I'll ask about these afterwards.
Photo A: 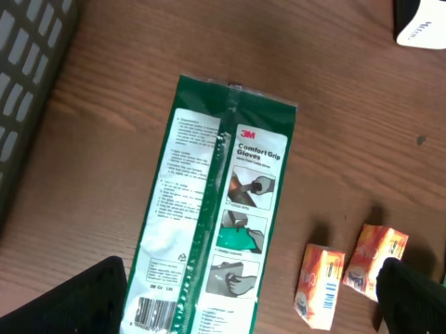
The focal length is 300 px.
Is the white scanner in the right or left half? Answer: right
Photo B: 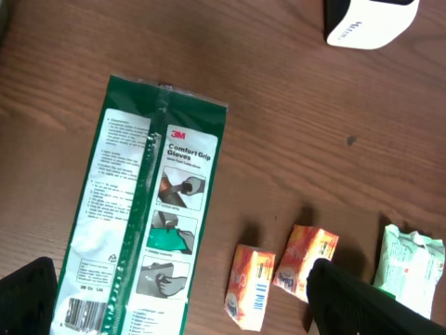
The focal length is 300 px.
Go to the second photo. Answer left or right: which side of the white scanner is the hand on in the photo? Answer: left
